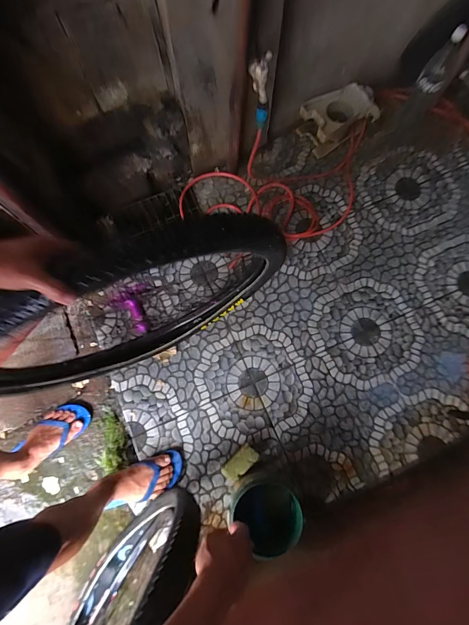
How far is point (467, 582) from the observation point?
54.3 centimetres

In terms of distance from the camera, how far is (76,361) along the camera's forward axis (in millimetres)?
926

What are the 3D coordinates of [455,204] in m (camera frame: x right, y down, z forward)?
(0.774, -0.377, 1.207)

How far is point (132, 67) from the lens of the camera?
87.0 centimetres

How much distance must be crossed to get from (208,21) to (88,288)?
717 mm

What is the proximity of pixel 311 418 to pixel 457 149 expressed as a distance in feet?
3.632

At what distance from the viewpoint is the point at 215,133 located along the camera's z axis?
1.062 meters

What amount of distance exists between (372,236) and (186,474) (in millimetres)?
973

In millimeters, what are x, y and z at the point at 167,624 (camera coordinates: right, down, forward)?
(-78, 361, 398)

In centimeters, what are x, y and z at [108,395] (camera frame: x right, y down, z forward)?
(-39.1, 25.7, 107.2)

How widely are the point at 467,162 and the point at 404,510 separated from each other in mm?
1183

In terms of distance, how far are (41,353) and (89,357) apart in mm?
255

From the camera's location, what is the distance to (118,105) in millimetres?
928

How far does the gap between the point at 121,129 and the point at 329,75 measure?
2.416ft

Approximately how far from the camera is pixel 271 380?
3.512 feet

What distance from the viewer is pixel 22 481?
3.289ft

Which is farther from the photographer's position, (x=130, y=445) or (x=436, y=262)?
(x=436, y=262)

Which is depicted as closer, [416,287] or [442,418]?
[442,418]

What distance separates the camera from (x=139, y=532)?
96.4 cm

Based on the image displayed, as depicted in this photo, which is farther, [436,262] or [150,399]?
[436,262]

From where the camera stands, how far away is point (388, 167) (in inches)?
49.07
